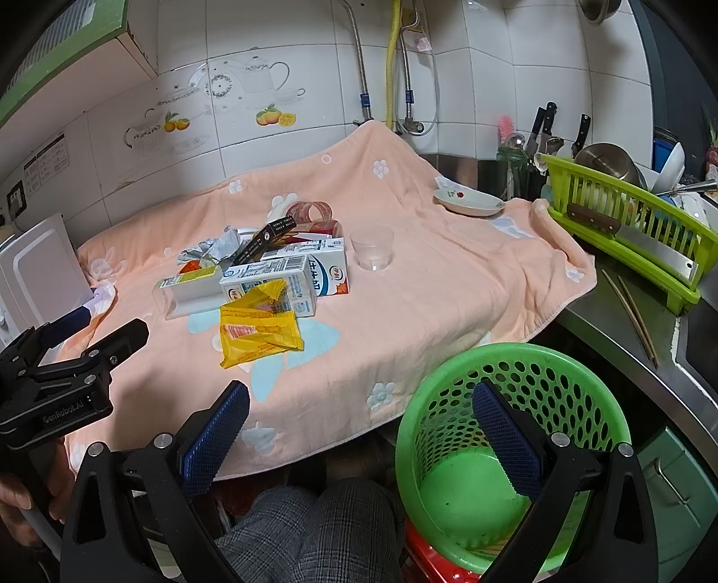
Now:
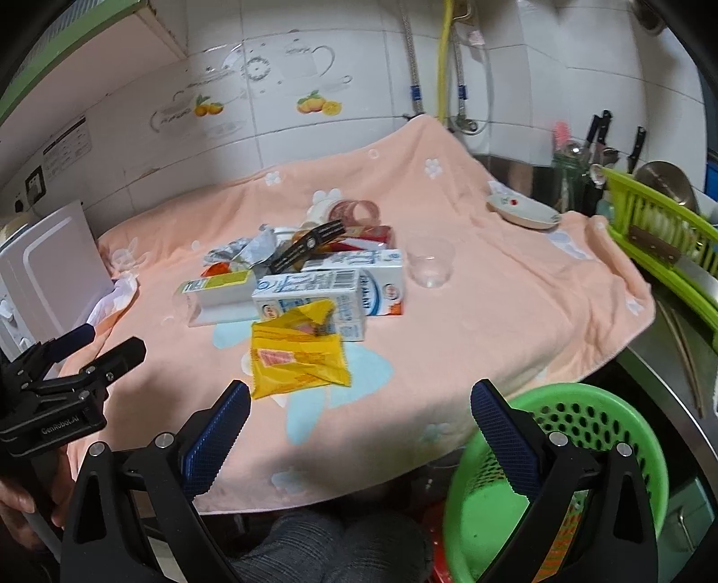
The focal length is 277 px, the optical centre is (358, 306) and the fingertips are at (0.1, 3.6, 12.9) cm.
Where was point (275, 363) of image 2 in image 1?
[240, 335]
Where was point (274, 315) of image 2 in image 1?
[238, 297]
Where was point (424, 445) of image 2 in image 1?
[377, 405]
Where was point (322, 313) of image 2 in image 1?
[277, 291]
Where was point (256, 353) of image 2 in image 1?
[224, 328]
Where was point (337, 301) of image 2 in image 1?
[289, 280]
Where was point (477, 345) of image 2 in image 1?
[415, 312]
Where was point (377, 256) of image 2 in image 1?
[322, 244]
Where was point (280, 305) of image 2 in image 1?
[242, 288]
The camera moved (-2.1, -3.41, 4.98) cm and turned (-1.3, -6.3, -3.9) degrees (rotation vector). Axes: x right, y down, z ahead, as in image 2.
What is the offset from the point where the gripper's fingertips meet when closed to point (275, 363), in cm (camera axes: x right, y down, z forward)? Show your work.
In image 1: (240, 335)
Lens distortion: small
With the camera's turn undone = (240, 335) rotated by (1.3, 6.3, 3.9) degrees = (273, 321)
Parallax in y = 321 - 363 = -42 px
Pixels from centre = 321 - 306 = 15 px
Depth = (focal length · move down - pixels from centre · move ahead) / parallax = (277 · (-3.41) - 15 · 4.98) / (-42) = (-944.57 - 74.7) / (-42) = -1019.27 / (-42) = 24.3 cm
Right of the camera ≈ -7.6 cm
Down from the camera ≈ 5.3 cm
From the fingertips = (right, down, depth) - fingertips = (-7.6, 5.3, 24.3) - (0.1, 3.6, 12.9) = (-7.7, 1.7, 11.4) cm
Would closing now pinch that exact spot? no
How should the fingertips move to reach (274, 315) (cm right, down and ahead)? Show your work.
In image 1: (238, 297)
Lens distortion: small
With the camera's turn undone = (238, 297) rotated by (1.3, 6.3, 3.9) degrees = (274, 284)
Parallax in y = 284 - 315 = -31 px
Pixels from centre = 284 - 306 = -22 px
Depth = (focal length · move down - pixels from centre · move ahead) / parallax = (277 · (-3.41) - (-22) · 4.98) / (-31) = (-944.57 - (-109.56)) / (-31) = -835.01 / (-31) = 26.9 cm
Right of the camera ≈ -8.4 cm
Down from the camera ≈ 0.9 cm
From the fingertips = (right, down, depth) - fingertips = (-8.4, 0.9, 26.9) - (0.1, 3.6, 12.9) = (-8.5, -2.7, 14.0) cm
Would closing now pinch that exact spot? no
